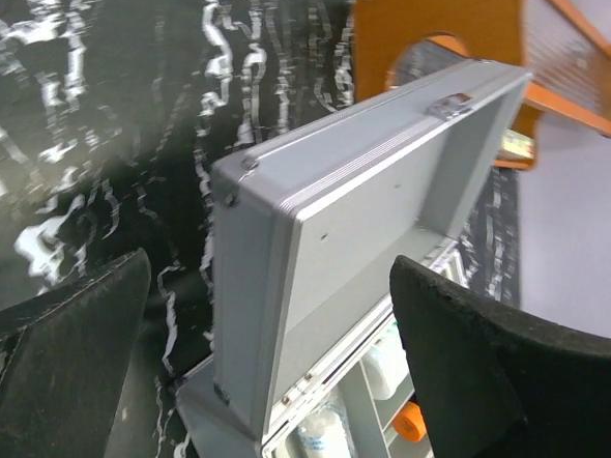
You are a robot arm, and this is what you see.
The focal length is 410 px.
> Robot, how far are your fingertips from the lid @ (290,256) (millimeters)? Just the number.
15
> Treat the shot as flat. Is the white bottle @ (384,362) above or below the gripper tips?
below
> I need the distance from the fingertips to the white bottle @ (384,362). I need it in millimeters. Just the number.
188
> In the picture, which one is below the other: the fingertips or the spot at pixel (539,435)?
the spot at pixel (539,435)
